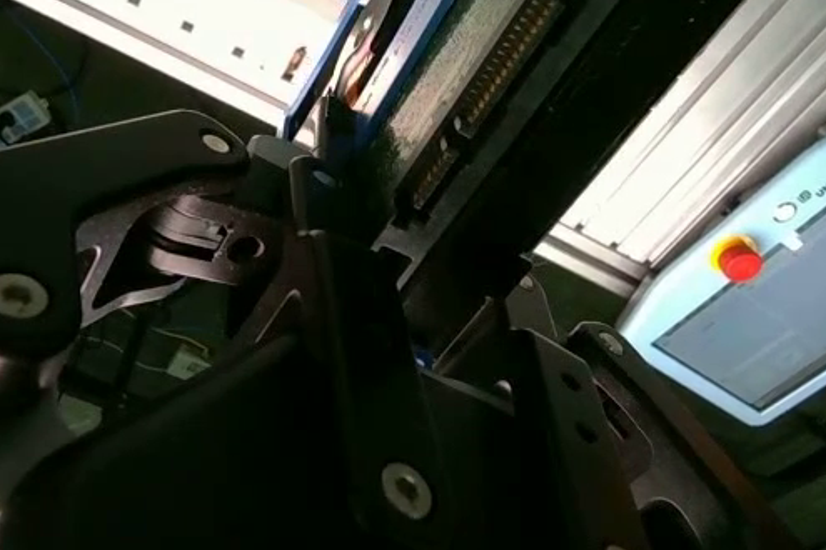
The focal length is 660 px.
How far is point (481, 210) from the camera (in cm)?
11.5
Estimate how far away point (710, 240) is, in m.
0.533
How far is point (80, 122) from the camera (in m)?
1.411
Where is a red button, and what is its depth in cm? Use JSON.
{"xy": [740, 262], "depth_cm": 52.0}
